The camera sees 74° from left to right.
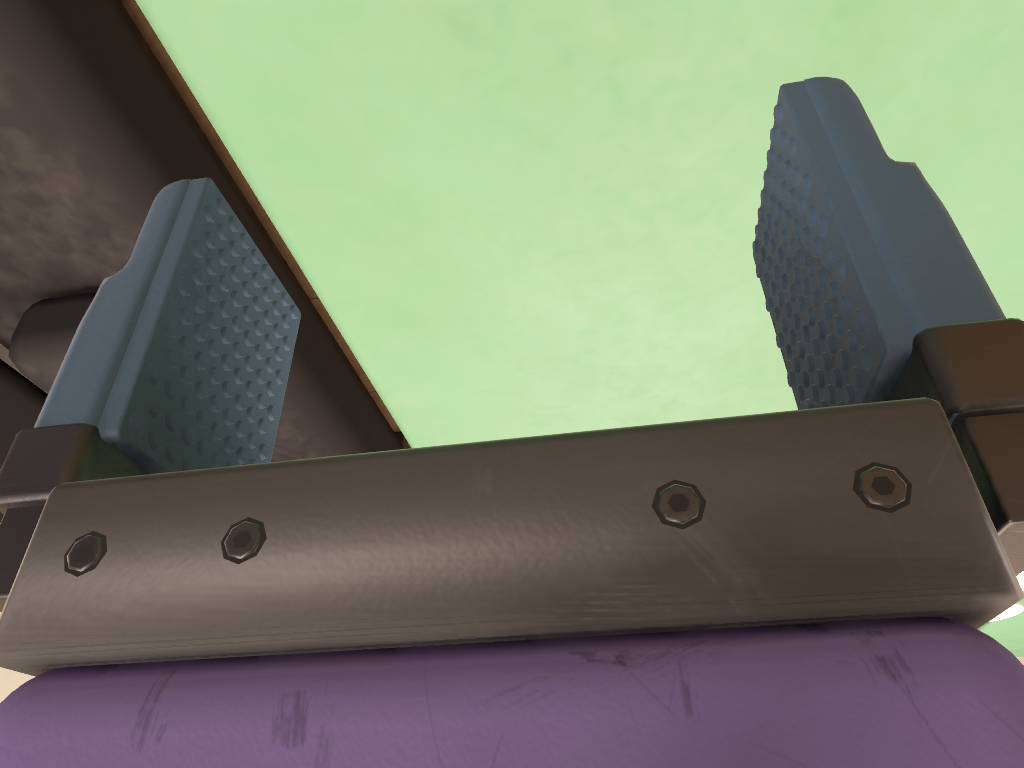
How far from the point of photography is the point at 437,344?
780 millimetres

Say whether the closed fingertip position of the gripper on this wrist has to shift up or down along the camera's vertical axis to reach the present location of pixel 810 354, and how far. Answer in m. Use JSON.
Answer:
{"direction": "down", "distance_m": 0.027}

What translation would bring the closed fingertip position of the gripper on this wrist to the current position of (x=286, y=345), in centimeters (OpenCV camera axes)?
(-4.4, 2.3, 1.1)

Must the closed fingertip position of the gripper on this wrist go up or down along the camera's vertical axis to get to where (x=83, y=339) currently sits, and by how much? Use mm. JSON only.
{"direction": "down", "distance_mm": 25}

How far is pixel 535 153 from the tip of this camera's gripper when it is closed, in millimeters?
469

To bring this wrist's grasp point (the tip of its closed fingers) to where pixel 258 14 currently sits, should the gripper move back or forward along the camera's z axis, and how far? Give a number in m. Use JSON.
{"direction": "forward", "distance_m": 0.343}

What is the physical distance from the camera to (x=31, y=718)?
0.203 ft

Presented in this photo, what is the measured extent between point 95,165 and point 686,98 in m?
1.074

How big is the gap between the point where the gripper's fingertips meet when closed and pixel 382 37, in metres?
0.427

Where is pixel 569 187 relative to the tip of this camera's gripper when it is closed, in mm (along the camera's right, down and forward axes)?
(53, -141, 469)

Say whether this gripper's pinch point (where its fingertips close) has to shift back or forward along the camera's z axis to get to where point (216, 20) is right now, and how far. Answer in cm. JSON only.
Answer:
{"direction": "forward", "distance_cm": 34.7}

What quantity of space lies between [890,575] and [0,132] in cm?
139.1

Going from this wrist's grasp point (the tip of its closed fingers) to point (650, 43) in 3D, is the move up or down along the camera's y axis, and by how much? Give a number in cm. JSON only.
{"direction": "up", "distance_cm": 21.4}

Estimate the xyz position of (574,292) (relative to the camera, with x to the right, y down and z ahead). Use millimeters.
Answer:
(65, -95, 709)

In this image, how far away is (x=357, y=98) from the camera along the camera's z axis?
52.4cm

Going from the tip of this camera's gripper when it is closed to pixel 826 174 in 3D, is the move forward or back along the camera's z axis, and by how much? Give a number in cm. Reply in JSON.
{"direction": "back", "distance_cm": 3.5}

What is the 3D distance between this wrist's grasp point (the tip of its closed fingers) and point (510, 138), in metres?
0.460

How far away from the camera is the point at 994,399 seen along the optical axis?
6.9 cm

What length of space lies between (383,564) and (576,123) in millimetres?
533

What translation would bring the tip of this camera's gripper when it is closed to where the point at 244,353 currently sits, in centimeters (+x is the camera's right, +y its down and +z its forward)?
(-4.6, 2.6, -0.4)
